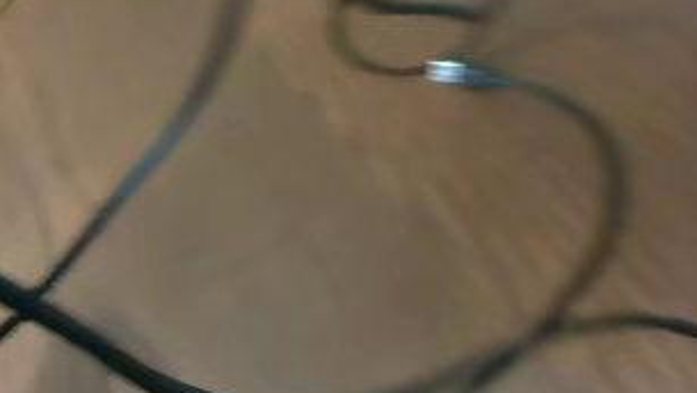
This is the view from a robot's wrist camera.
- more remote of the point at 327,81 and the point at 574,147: The point at 327,81.
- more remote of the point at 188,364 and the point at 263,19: The point at 263,19.
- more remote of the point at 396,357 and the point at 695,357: The point at 396,357.
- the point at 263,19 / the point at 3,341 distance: 33 centimeters.
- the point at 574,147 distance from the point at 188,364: 26 centimeters.
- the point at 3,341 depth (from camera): 56 centimeters.
